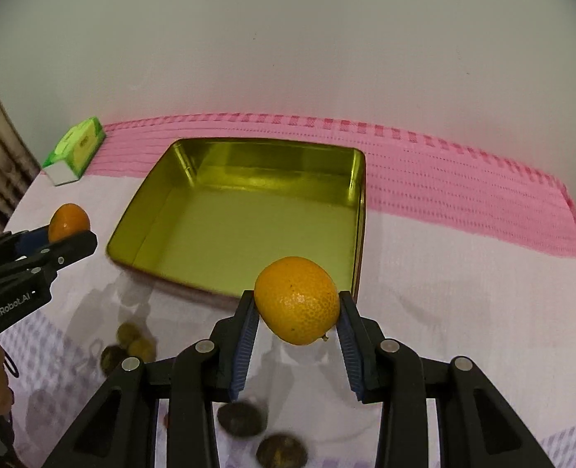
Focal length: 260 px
| spatial distance the spot at (403, 264) to the spot at (192, 217) (mm) | 235 |
| camera range to the spot at (307, 144) (mm) | 272 |
| estimated depth of the spot at (403, 264) (mm) | 233 |
| the spot at (370, 125) to the spot at (217, 168) dist (mm) | 235 |
